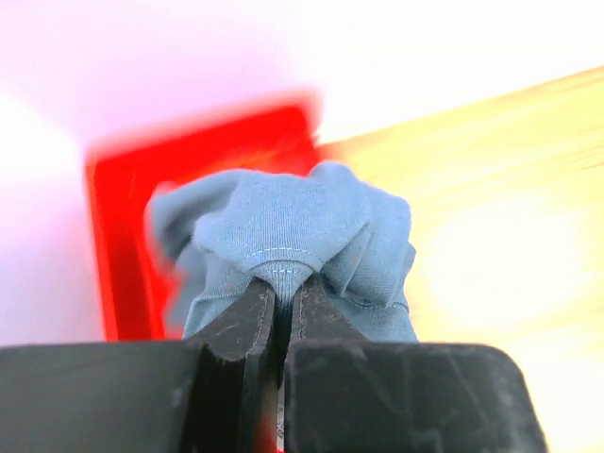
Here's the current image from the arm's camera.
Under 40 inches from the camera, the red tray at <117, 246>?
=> yes
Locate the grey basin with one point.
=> I can't spot any grey basin.
